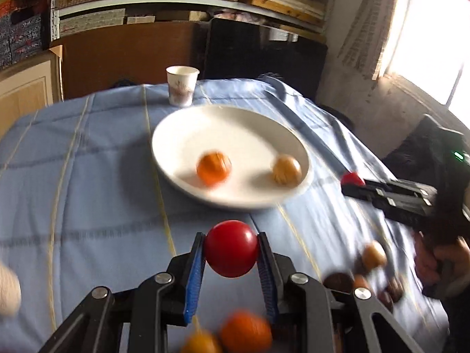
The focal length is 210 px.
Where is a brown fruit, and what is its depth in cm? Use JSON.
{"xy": [373, 255], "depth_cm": 23.3}
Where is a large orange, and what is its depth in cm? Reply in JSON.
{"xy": [245, 335], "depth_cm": 14.3}
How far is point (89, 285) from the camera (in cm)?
17.1
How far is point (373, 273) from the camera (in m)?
0.24
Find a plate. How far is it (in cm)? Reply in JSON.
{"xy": [247, 136], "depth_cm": 40.0}
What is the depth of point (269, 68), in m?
1.26
